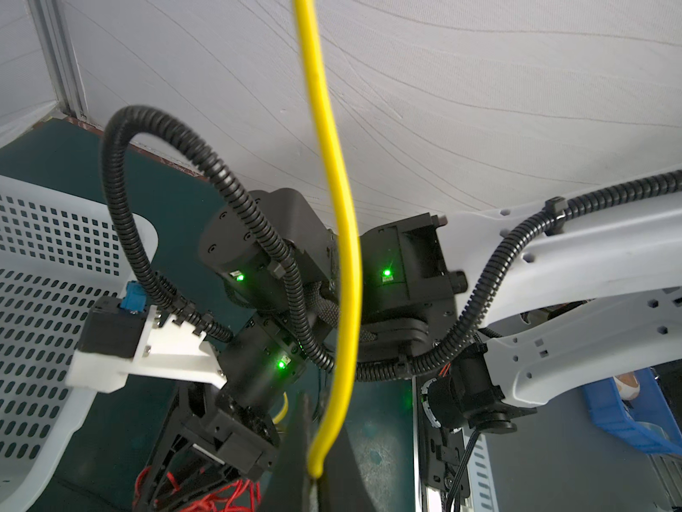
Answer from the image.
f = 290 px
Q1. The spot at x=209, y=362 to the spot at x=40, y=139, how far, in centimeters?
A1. 52.7 centimeters

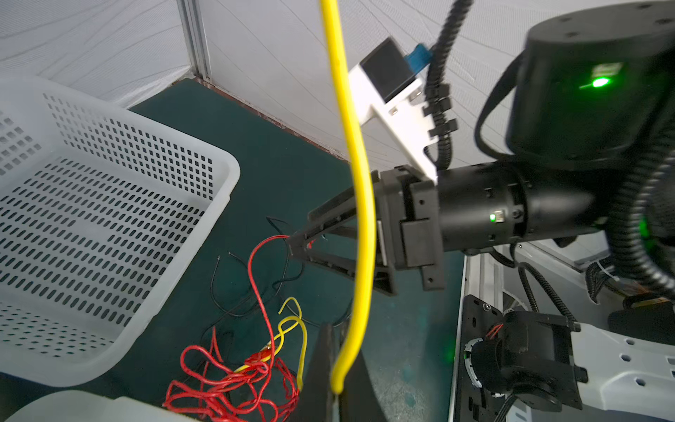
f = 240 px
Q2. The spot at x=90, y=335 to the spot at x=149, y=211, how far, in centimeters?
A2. 16.3 centimeters

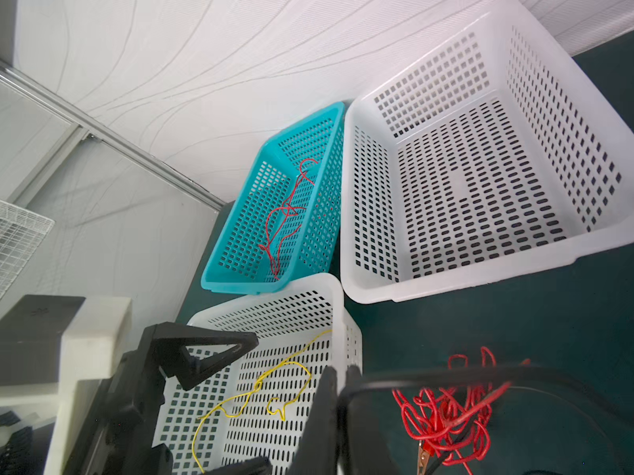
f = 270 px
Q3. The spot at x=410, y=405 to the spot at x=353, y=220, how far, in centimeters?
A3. 20.9 centimeters

